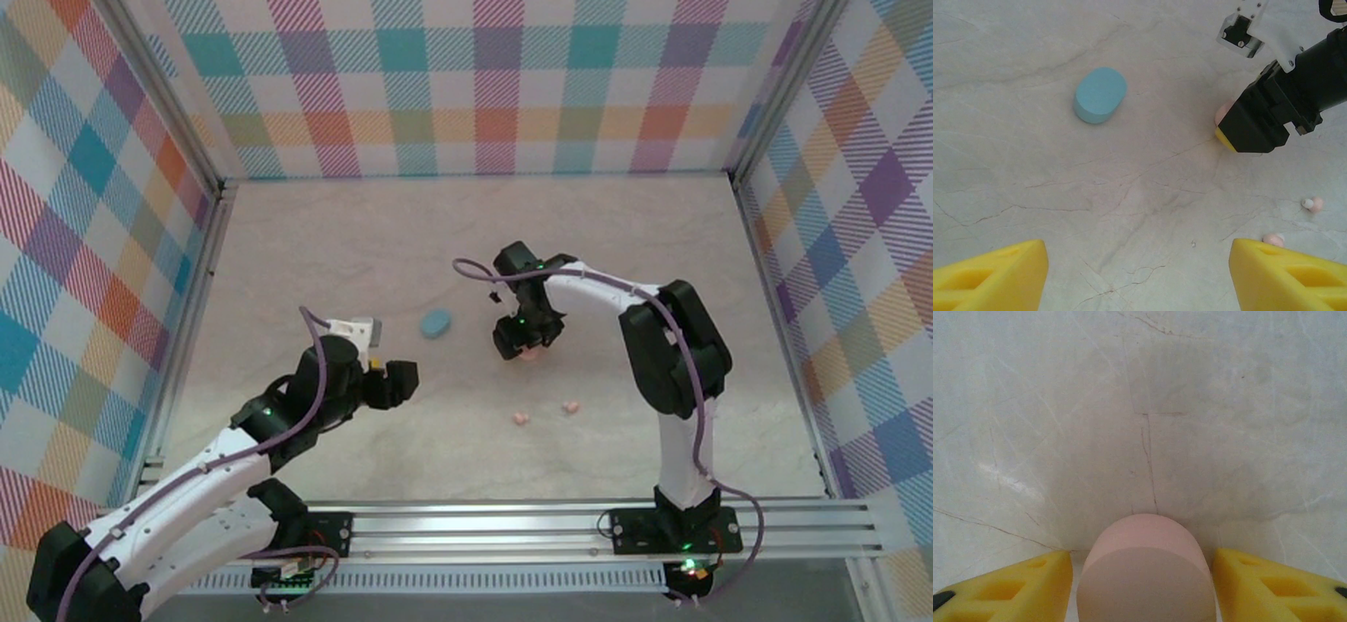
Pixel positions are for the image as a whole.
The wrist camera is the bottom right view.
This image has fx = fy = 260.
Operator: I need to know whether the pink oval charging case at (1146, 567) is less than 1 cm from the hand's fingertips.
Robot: No
